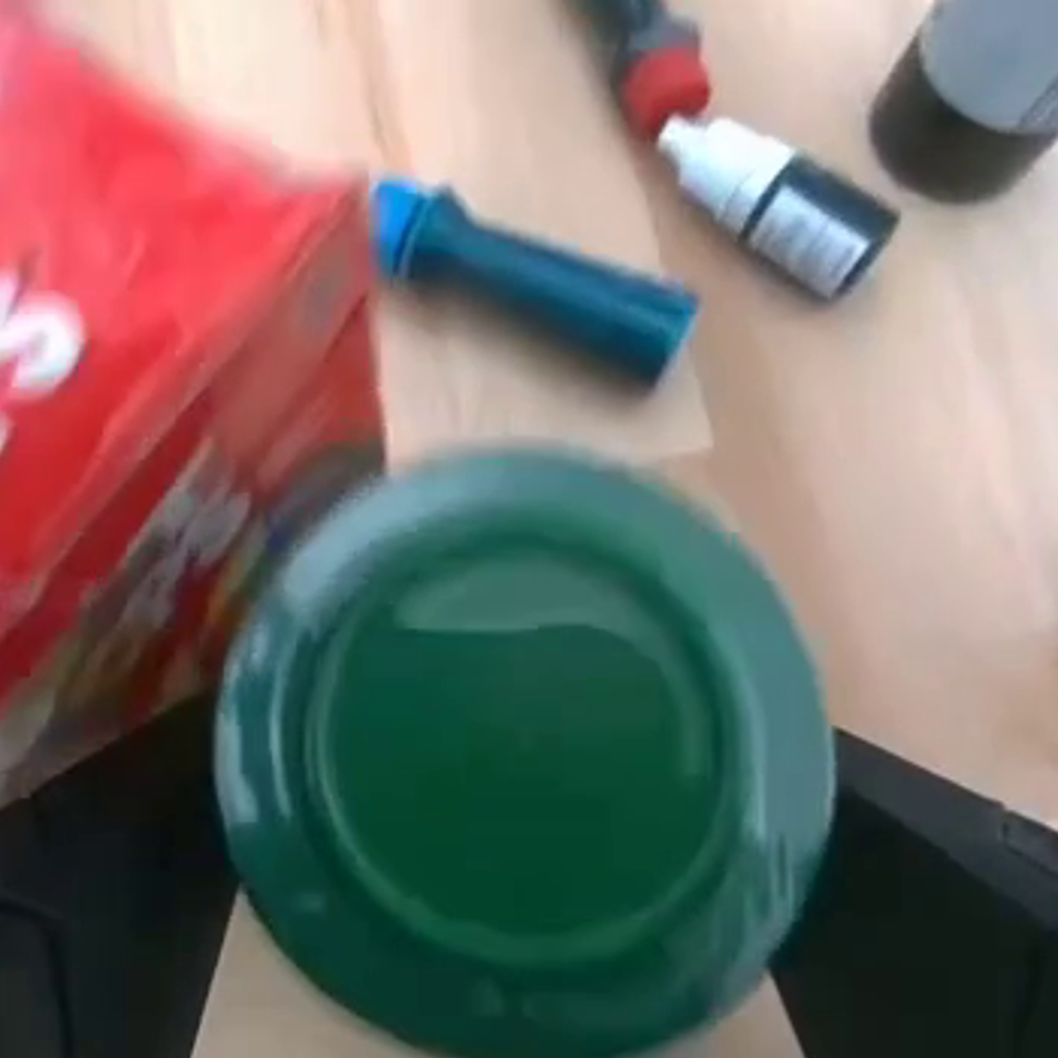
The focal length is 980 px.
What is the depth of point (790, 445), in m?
0.19
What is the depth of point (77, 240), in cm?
6.6
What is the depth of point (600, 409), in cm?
18.9
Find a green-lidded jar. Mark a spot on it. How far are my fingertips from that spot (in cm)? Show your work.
Where the fingertips would meet: at (505, 716), depth ≈ 10.9 cm
Green-lidded jar: at (527, 742), depth ≈ 7.1 cm
Forward = object depth - fingertip depth = 7.1 - 10.9 = -3.8 cm
Right of the fingertips ≈ -0.2 cm
Down from the fingertips ≈ -0.5 cm
Total distance = sqrt(forward^2 + right^2 + down^2) = sqrt((-3.8)^2 + (-0.2)^2 + (-0.5)^2) = 3.8 cm
